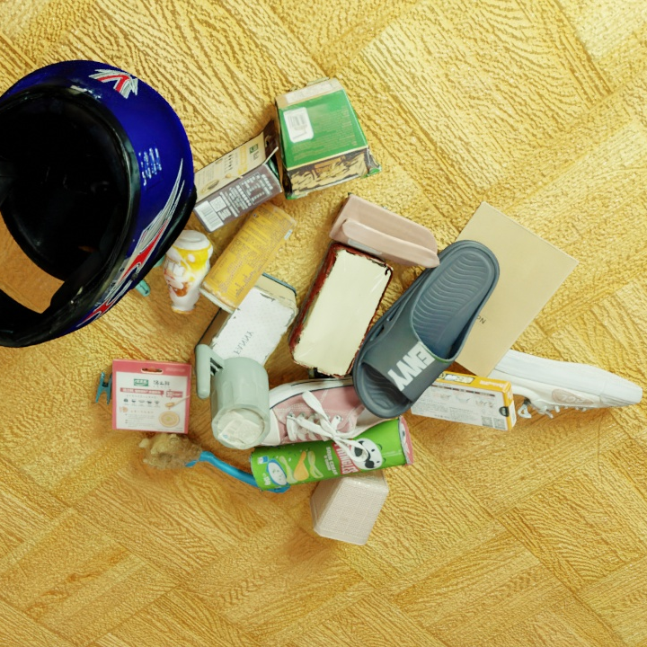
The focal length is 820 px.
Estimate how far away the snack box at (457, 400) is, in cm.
118.0
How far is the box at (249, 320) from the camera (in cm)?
114.5
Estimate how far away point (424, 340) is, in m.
1.04
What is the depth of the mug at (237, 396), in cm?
110.4
